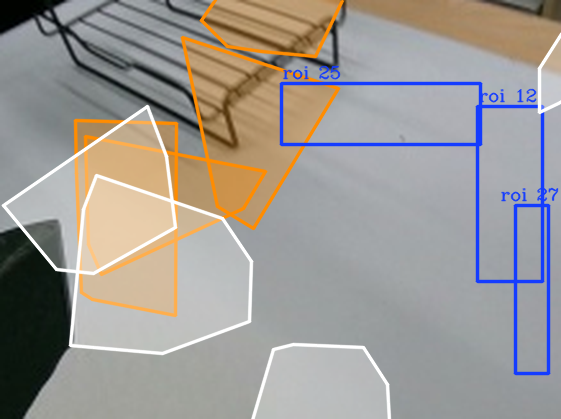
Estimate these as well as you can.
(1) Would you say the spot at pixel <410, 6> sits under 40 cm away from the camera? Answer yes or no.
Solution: no
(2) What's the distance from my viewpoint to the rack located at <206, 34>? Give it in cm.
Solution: 46.9
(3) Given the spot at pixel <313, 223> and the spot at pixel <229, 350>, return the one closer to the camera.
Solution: spot at pixel <229, 350>
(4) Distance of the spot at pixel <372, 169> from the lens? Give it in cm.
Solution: 33.4
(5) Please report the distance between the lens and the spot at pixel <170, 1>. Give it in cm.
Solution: 51.2
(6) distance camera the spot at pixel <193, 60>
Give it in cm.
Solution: 44.6
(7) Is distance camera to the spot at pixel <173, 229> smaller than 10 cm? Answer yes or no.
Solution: no
